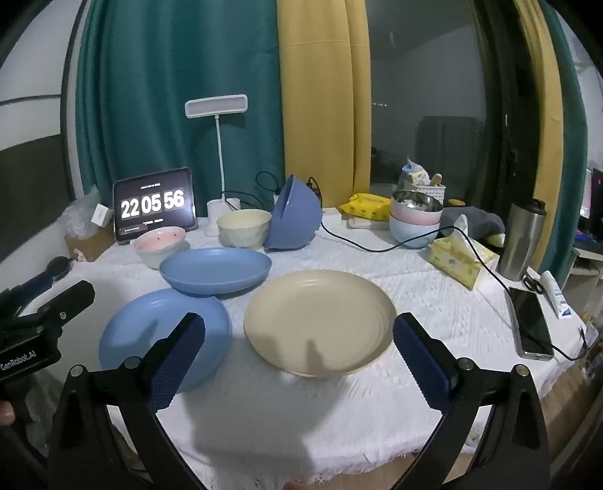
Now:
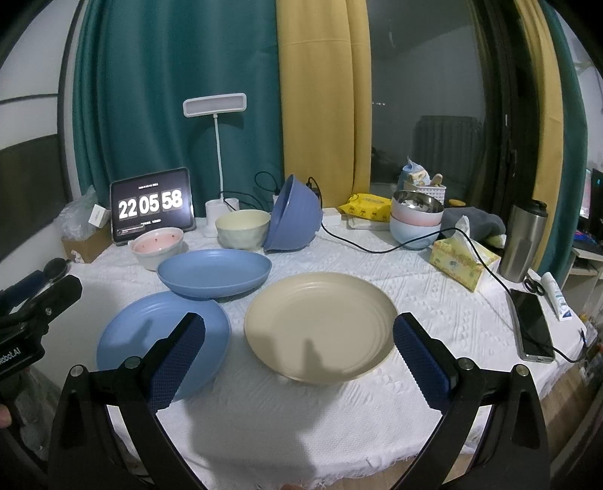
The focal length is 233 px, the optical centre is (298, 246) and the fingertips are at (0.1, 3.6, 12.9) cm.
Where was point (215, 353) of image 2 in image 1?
[216, 348]
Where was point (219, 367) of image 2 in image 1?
[221, 360]
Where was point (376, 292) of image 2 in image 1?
[375, 290]
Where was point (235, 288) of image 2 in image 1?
[236, 285]
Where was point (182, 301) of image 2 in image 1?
[183, 298]
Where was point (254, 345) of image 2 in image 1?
[255, 341]
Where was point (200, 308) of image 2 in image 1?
[201, 304]
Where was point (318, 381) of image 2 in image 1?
[317, 375]
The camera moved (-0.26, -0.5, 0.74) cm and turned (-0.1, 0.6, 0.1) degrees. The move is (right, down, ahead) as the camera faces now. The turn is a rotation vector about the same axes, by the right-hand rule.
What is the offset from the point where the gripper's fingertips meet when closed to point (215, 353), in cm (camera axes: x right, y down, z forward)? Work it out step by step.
Match in image 1: (216, 348)
Lens distortion: too large to triangulate
Depth: about 23.5 cm
Right of the camera: about -9.6 cm
Down from the camera: about 12.4 cm
From the fingertips = (right, down, depth) - fingertips = (-9.6, 12.4, 23.5) - (0.1, 3.6, 12.9) = (-9.7, 8.8, 10.6) cm
Would closing now pinch that exact spot? no
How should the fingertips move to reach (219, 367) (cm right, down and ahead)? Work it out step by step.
Match in image 1: (221, 360)
Lens distortion: too large to triangulate
Depth: about 21.6 cm
Right of the camera: about -8.5 cm
Down from the camera: about 13.1 cm
From the fingertips = (right, down, depth) - fingertips = (-8.5, 13.1, 21.6) - (0.1, 3.6, 12.9) = (-8.6, 9.5, 8.7) cm
Would closing now pinch that exact spot? no
